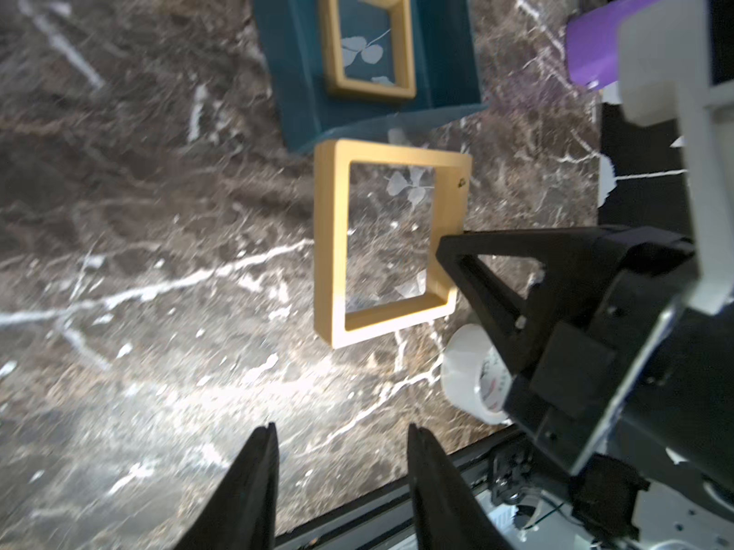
What's the distance from my viewpoint to the spot at pixel (125, 206)? Write numbers in words.
=> one hundred eighty-eight millimetres
How far back from the lens is the spot at pixel (293, 274)? Write numbers in words.
=> two hundred fifty-eight millimetres
Not the pixel distance, the real one: how far is the spot at pixel (172, 483) from the spot at pixel (702, 371)? Write numbers in words.
=> two hundred eighty-three millimetres
Estimate, in the real 3D scene, the distance from the spot at pixel (293, 274) to the spot at pixel (125, 206). Write numbers in words.
=> one hundred twenty-three millimetres
Tell me the distance from the camera to the spot at pixel (571, 377). Write numbers in words.
=> ninety-six millimetres
Is it the case that the spot at pixel (416, 316) is closer to the camera than the spot at pixel (441, 433)?
=> yes
